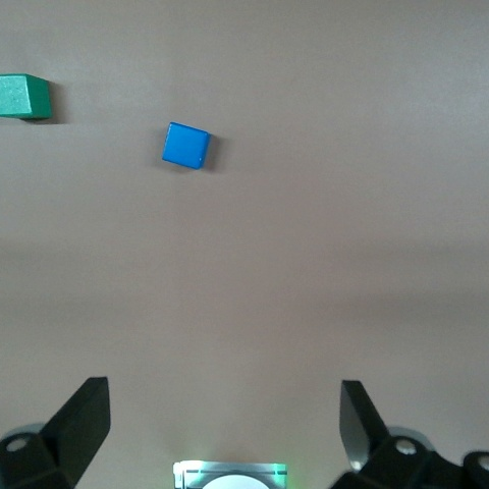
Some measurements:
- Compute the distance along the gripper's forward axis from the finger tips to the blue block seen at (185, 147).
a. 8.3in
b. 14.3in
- b. 14.3in
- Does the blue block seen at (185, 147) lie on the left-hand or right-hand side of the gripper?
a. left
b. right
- a. left
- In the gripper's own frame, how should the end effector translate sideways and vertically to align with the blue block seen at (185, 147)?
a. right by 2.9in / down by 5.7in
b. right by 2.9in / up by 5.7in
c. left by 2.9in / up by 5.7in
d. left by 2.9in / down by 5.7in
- c. left by 2.9in / up by 5.7in
